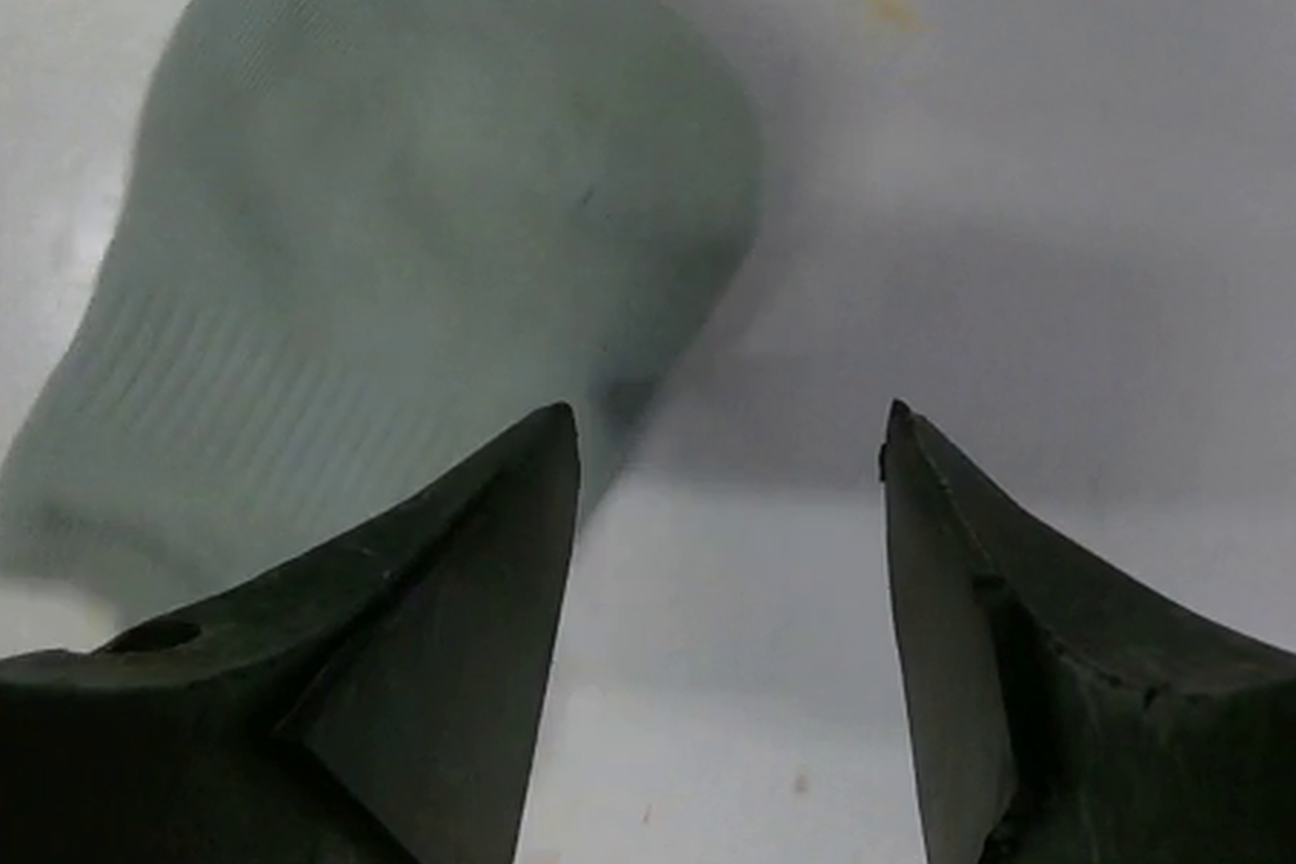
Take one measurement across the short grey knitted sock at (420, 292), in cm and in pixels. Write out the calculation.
Real size ≈ 7.8 cm
Endpoints: (133, 181), (653, 383)
Size in the image = √((653 - 133)² + (383 - 181)²) = 558 px
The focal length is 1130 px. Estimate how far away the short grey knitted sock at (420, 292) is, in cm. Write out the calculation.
Distance from the camera = focal length × real size / size in the image = 1130 × 7.8 / 558 = 15.8 cm
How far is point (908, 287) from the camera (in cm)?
16.8
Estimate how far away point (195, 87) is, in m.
0.150
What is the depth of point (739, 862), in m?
0.202
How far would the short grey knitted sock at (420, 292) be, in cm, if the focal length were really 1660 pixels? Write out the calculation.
Distance from the camera = focal length × real size / size in the image = 1660 × 7.8 / 558 = 23.2 cm
